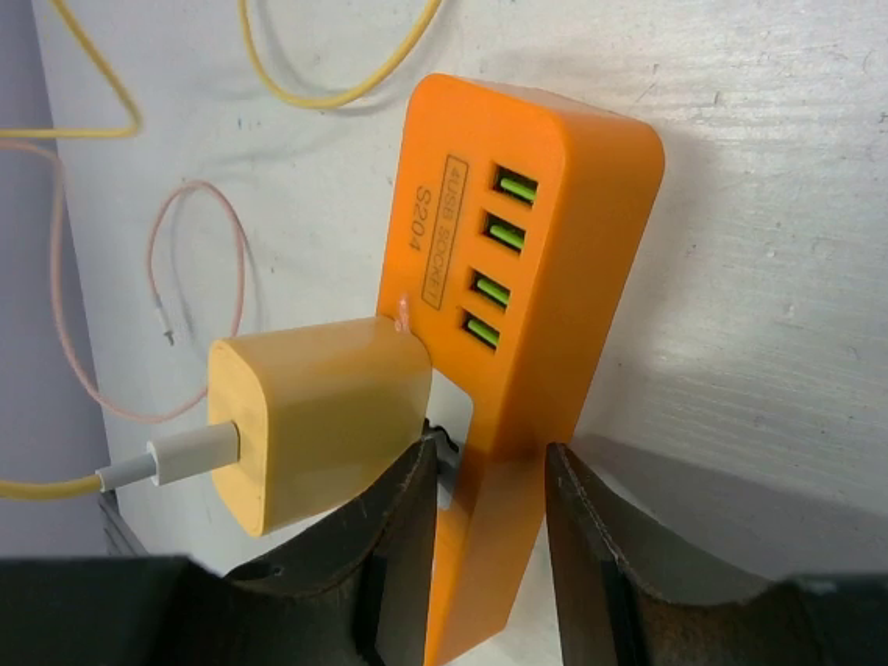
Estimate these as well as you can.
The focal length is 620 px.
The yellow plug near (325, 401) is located 4.4 centimetres from the end effector's fingertips.
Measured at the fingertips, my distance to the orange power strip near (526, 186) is 6.5 centimetres.
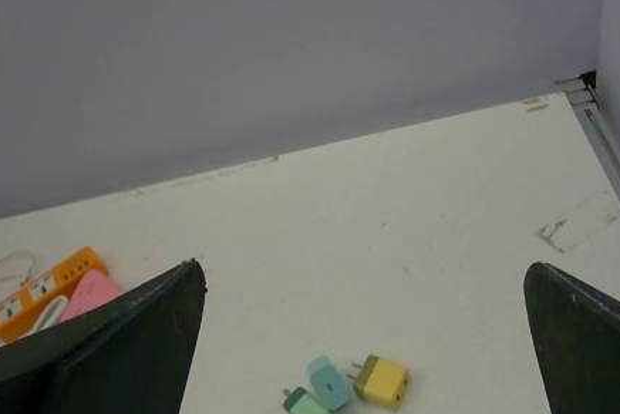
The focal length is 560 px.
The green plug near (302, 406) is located 43.1 centimetres from the end effector's fingertips.
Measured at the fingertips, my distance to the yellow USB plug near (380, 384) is 43.0 centimetres.
